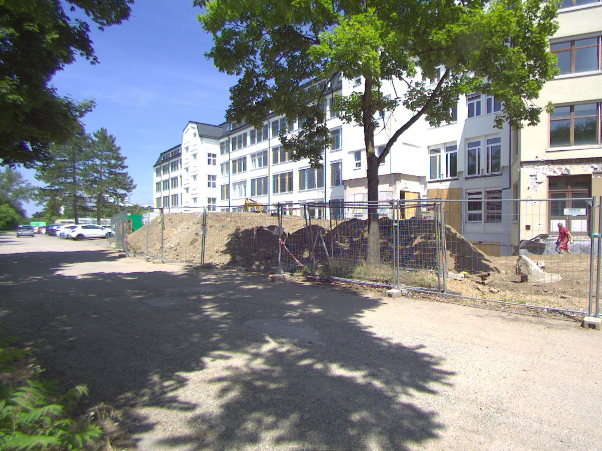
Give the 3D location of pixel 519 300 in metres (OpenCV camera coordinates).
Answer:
(3.94, 1.31, 6.42)

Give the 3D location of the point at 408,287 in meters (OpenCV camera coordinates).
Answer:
(2.41, 1.32, 8.09)

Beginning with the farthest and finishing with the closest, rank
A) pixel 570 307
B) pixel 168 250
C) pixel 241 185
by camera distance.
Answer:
1. pixel 241 185
2. pixel 168 250
3. pixel 570 307

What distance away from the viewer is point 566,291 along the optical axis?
7580 millimetres

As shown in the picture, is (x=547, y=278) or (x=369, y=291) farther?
(x=547, y=278)

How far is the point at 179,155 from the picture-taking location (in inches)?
2965

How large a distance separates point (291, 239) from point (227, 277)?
4.30 m

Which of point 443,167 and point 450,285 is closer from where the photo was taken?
point 450,285

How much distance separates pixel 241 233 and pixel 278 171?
40774mm

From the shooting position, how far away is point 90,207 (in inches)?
2655

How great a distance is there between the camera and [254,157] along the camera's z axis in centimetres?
5976

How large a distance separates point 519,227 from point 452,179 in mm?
10326

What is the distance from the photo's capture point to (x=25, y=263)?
13.2m

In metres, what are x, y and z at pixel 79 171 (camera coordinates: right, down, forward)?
(-33.43, -7.90, 58.74)

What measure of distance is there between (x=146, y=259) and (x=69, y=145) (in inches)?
2145

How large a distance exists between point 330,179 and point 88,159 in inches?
1519

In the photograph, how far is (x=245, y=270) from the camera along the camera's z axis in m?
11.2

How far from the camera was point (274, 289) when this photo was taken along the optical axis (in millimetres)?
8287

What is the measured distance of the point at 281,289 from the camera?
27.1ft

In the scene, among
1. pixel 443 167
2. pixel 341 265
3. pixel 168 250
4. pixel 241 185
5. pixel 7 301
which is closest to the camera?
pixel 7 301

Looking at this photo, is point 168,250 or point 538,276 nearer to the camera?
point 538,276

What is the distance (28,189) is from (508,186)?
66437mm

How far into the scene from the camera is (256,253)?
1295cm
